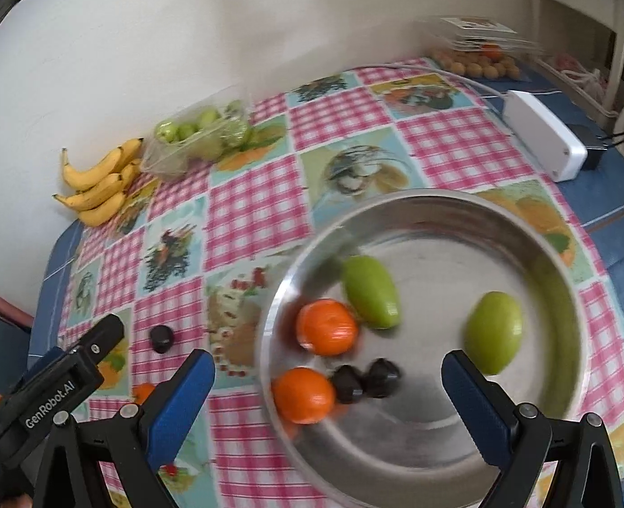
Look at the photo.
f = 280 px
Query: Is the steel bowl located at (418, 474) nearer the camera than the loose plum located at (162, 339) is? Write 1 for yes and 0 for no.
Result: 1
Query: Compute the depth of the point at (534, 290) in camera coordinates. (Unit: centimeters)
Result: 15.7 cm or so.
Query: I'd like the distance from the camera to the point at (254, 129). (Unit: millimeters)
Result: 394 mm or so.
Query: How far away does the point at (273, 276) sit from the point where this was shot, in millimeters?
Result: It's roughly 249 mm from the lens.
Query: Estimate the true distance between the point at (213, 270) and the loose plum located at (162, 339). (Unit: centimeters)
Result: My estimate is 9.1 cm.
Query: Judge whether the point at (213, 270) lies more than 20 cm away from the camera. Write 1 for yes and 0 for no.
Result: 1
